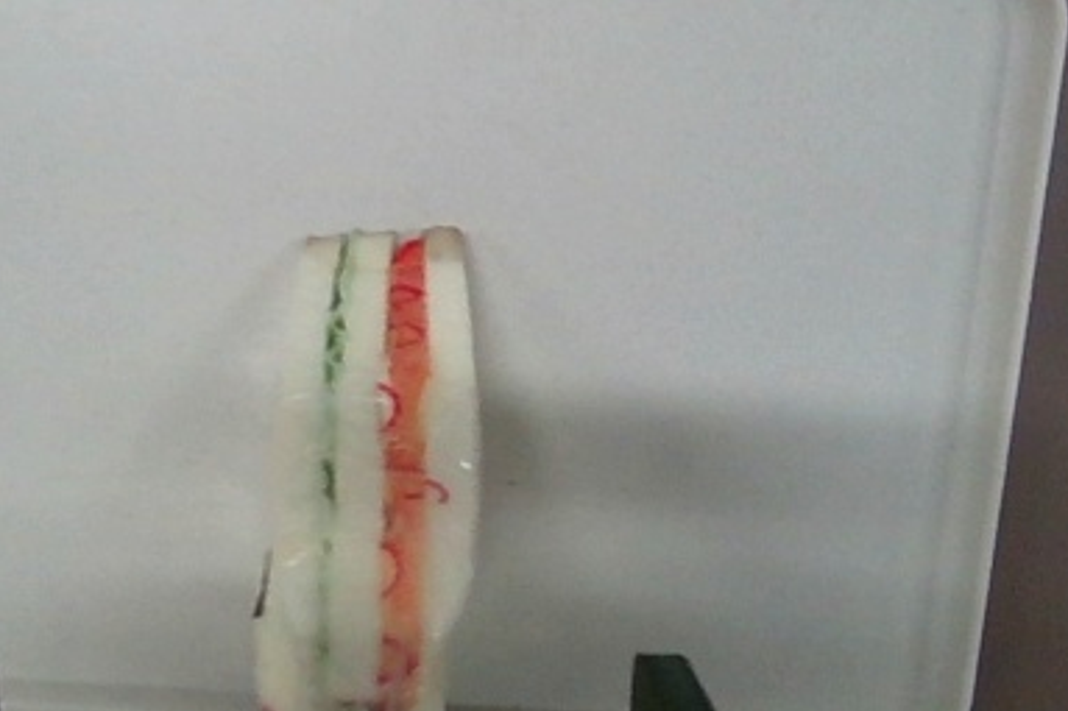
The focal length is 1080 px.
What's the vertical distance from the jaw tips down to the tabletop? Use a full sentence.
The fingertips are 0.167 metres off the tabletop.
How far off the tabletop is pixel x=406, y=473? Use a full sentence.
Measured up from the tabletop, pixel x=406, y=473 is at 0.071 metres.
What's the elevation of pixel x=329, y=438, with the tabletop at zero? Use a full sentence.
Measured up from the tabletop, pixel x=329, y=438 is at 0.067 metres.
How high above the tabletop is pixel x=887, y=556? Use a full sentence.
Pixel x=887, y=556 is 0.000 metres above the tabletop.
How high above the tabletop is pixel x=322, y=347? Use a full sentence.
Relative to the tabletop, the height of pixel x=322, y=347 is 0.044 metres.
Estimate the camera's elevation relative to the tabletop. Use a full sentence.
The camera is 0.322 metres above the tabletop.
